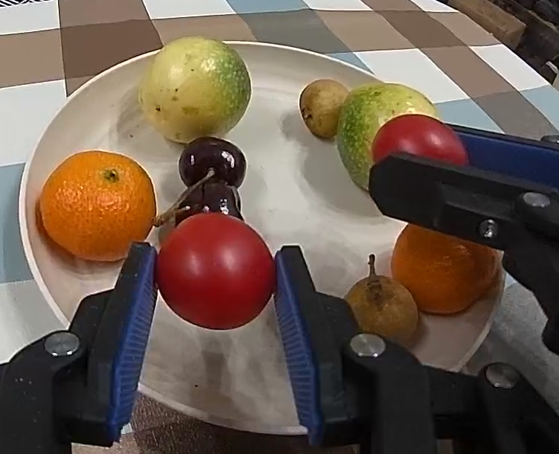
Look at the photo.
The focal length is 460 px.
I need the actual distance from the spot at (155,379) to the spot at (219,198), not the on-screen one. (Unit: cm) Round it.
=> 7 centimetres
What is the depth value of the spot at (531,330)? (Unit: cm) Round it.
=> 18 centimetres
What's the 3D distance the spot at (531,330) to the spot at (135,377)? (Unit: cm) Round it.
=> 17 centimetres
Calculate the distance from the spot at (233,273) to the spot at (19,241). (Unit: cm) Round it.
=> 10 centimetres
